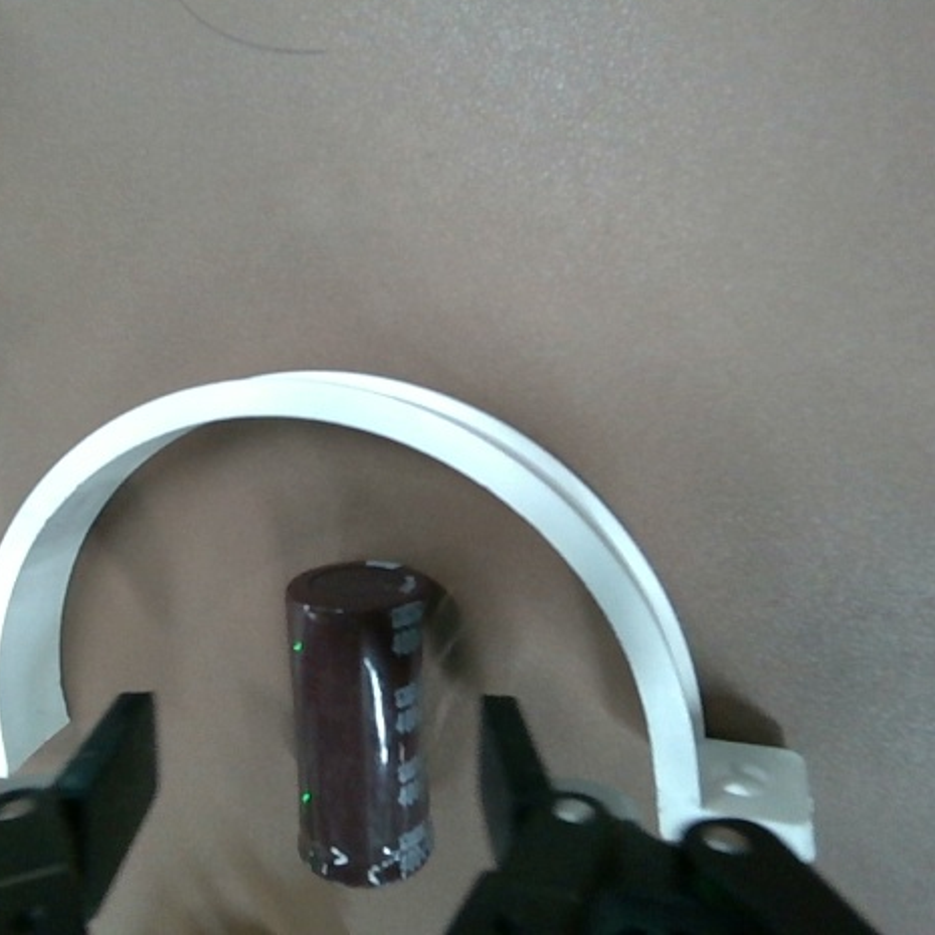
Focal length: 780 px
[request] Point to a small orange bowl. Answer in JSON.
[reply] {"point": null}
[request] What is the up/down distance the TCP must travel in the tool frame to align with the dark brown capacitor at column 364, row 716? Report lengths in cm. Answer in JSON. Positive means up.
[reply] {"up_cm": 1.6}
